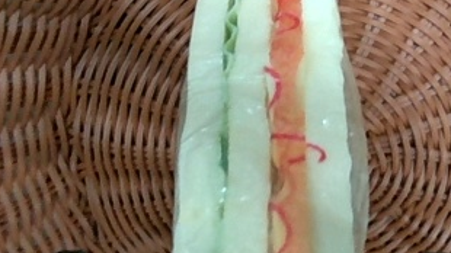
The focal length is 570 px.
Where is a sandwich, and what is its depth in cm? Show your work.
Position in the image: (264, 189)
Edges: (176, 174), (367, 184)
Span in the image = √((367 - 176)² + (184 - 174)²) = 191 px
Physical span ≈ 5.5 cm
Depth = focal length × physical span / span in the image = 570 × 5.5 / 191 = 16.4 cm
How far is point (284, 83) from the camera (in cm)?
16.8
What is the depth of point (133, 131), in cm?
24.2
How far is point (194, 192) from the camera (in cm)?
15.6
